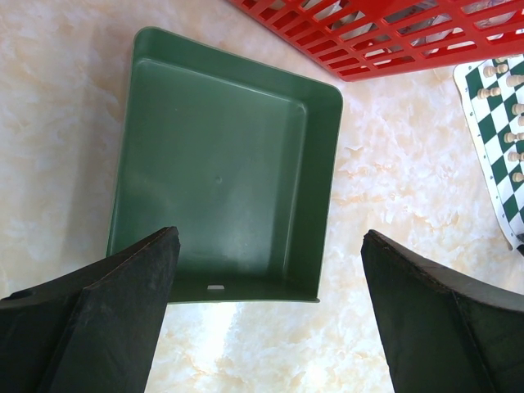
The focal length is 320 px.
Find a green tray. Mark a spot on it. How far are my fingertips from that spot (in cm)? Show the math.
Where the fingertips would meet: at (268, 238), depth ≈ 14.9 cm
Green tray: at (230, 142), depth ≈ 31.2 cm
Ahead = object depth - fingertip depth = 31.2 - 14.9 = 16.3 cm
Right of the fingertips ≈ -3.6 cm
Down from the fingertips ≈ -7.2 cm
Total distance = √(ahead² + right² + down²) = √(16.3² + (-3.6)² + (-7.2)²) = 18.2 cm
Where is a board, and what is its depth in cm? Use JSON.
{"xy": [490, 118], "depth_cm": 49.0}
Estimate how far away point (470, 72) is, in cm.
46.2
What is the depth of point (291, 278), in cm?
33.7
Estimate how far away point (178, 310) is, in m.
0.302
